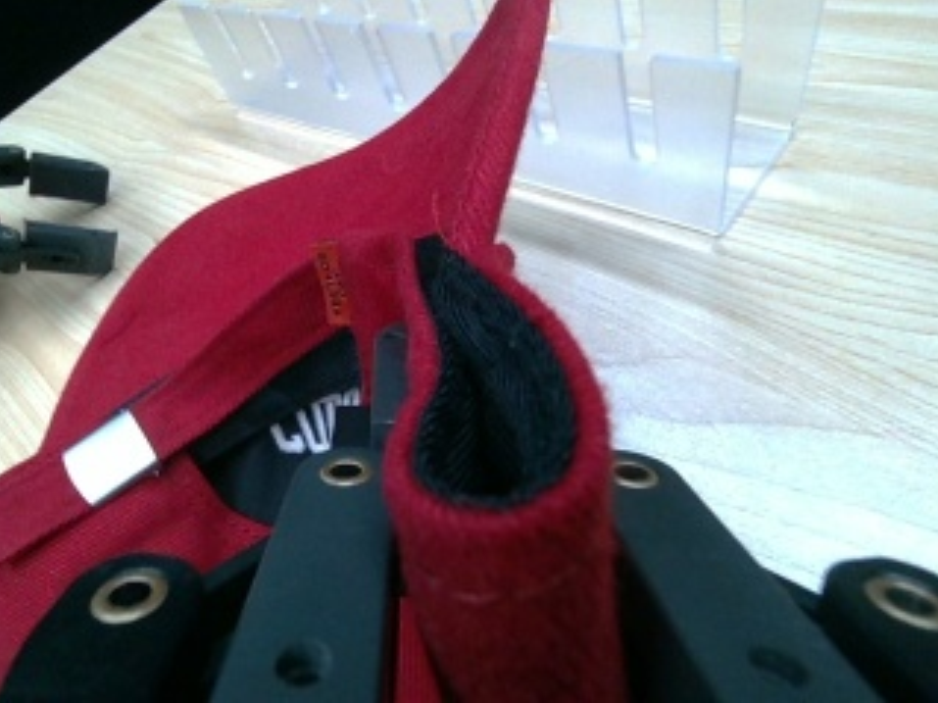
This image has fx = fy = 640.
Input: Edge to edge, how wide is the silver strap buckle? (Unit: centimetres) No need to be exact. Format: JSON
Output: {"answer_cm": 3}
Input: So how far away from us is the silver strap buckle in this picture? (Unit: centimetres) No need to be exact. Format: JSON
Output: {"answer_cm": 21}
